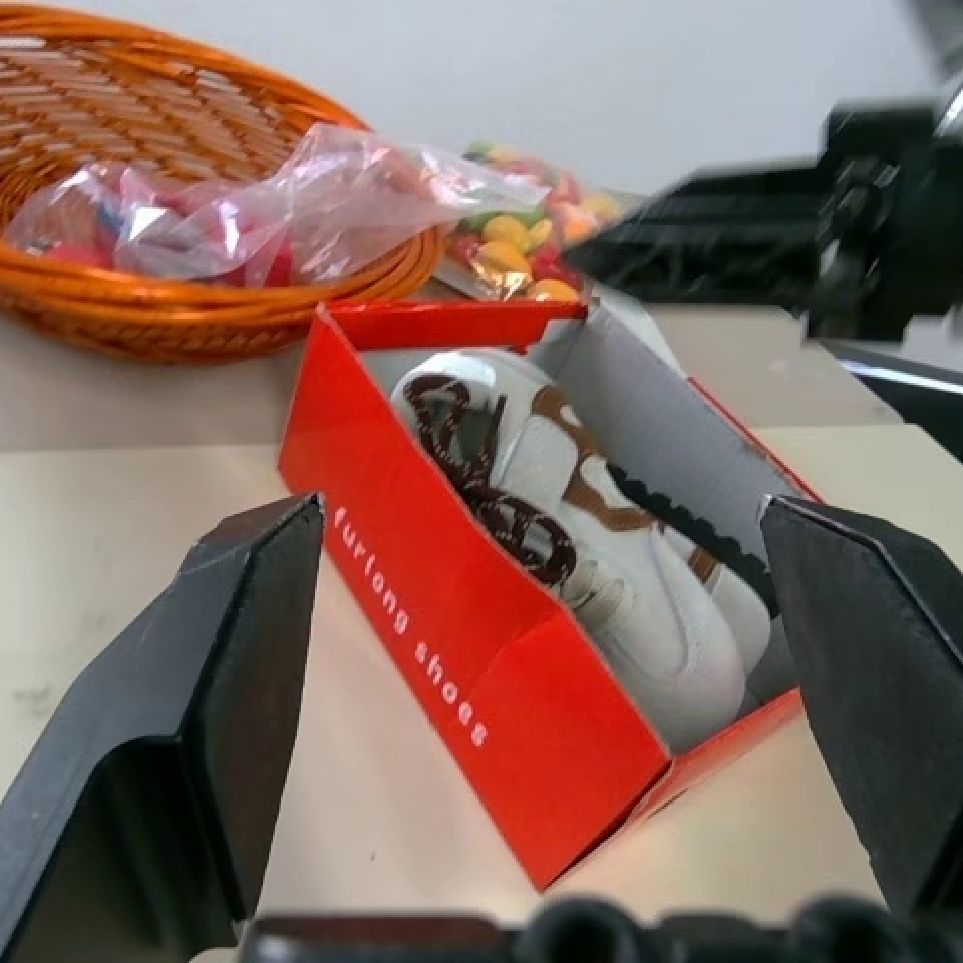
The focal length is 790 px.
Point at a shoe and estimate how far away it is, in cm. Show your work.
Pixel: (494, 422)
Edges: (448, 353), (740, 705)
Span in the image = √((740 - 448)² + (705 - 353)²) = 457 px
Physical span ≈ 14.6 cm
Distance = focal length · physical span / span in the image = 790 · 14.6 / 457 = 25.2 cm
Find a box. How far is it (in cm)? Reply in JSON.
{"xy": [562, 761], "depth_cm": 21.3}
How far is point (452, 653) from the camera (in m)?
0.244
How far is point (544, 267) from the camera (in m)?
0.454
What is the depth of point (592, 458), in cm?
26.1
